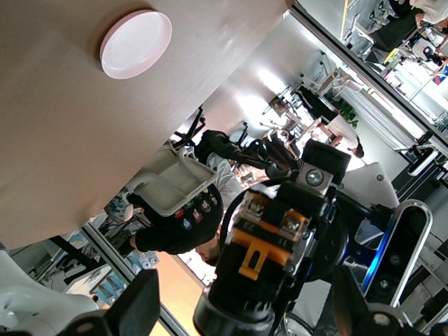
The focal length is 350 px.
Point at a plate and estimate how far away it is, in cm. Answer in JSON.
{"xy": [135, 42], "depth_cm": 78.1}
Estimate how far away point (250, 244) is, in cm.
18.8
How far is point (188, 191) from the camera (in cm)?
207.3
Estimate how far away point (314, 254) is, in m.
0.246
